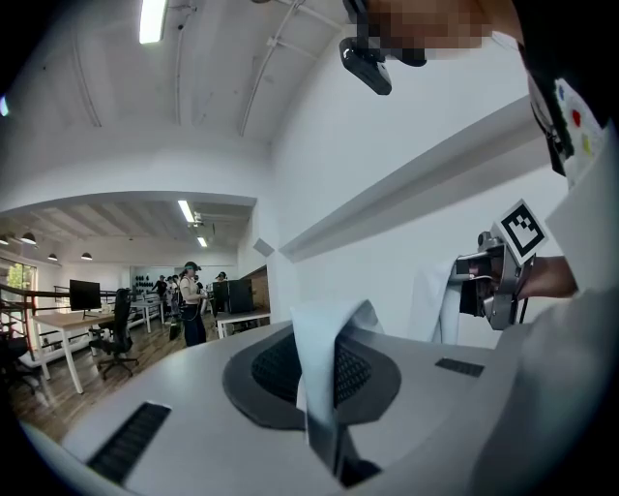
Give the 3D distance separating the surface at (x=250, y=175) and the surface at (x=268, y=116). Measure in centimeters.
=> 82.6 cm
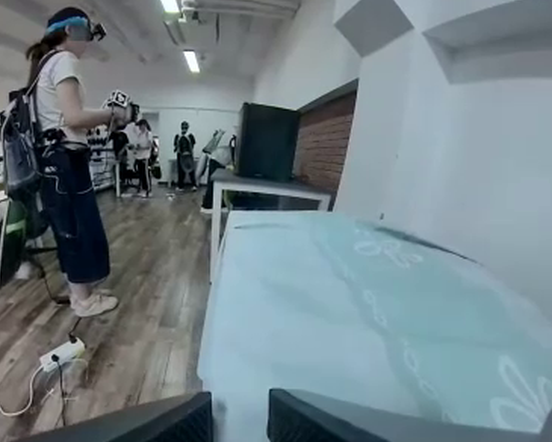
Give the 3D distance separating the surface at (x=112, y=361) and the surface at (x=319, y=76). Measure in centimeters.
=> 233.1 cm
